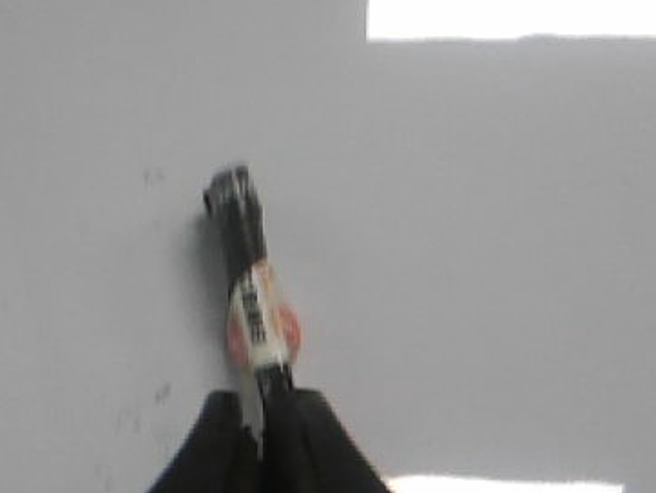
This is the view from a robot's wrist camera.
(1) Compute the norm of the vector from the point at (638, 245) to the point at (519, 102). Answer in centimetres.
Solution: 8.2 centimetres
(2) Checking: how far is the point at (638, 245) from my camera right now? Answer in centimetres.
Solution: 39.4 centimetres
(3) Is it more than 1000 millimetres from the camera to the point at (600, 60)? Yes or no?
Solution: No
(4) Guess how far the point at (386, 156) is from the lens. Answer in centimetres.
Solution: 39.9 centimetres
